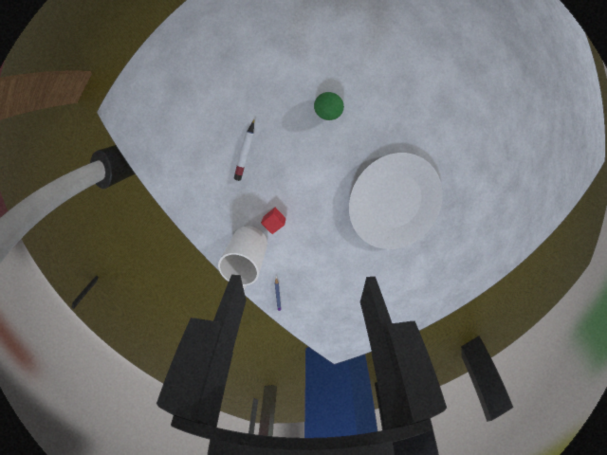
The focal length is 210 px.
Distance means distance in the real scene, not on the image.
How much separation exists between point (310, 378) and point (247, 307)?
0.740m

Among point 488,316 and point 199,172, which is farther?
point 488,316

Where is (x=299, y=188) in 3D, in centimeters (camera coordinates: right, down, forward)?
(-0.7, -6.5, 34.8)

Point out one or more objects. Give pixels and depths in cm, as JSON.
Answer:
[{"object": "marker", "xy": [244, 153], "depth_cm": 30.8}, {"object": "mug", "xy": [246, 246], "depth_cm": 32.7}, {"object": "plate", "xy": [395, 201], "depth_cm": 35.1}, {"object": "block", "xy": [273, 221], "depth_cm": 34.6}, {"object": "ball", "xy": [328, 106], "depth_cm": 24.9}, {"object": "pencil", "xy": [277, 294], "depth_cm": 45.3}]

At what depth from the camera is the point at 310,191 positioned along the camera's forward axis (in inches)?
13.79

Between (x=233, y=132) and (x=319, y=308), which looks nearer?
(x=233, y=132)

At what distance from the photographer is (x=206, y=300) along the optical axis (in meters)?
1.364

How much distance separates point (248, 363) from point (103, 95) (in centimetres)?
253.3

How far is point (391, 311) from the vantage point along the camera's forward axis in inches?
19.51

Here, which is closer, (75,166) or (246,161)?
(246,161)

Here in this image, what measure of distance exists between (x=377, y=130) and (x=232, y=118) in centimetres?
22.8

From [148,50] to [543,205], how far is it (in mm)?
1033

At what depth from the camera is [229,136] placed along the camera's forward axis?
30.7 centimetres

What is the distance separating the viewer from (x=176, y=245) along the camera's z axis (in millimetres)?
1145

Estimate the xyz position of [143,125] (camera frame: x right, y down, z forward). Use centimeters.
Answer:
(-29.8, -19.0, 28.7)

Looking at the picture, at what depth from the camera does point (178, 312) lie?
1469 millimetres

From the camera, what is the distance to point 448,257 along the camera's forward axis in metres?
0.414

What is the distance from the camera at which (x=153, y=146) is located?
0.307 meters
